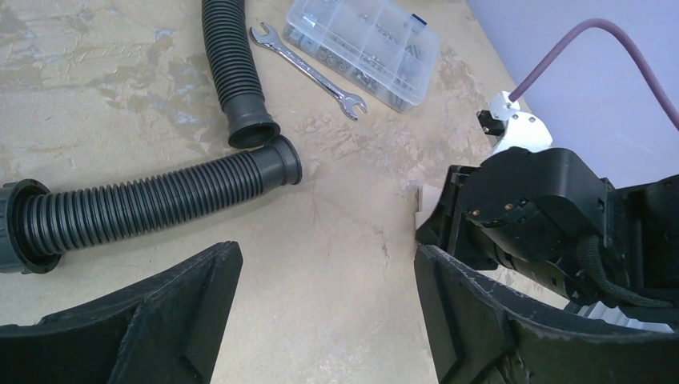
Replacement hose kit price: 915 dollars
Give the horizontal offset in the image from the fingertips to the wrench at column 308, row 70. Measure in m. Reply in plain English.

The off-center distance of the wrench at column 308, row 70 from the gripper centerline is 0.037 meters left.

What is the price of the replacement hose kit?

The replacement hose kit costs 915 dollars.

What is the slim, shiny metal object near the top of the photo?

A wrench

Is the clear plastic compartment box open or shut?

Shut

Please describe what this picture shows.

A robot's dark gripper fingers reach over a worn beige surface holding black ribbed hoses, a silver wrench and a clear compartment box, with another black robotic device on the right.

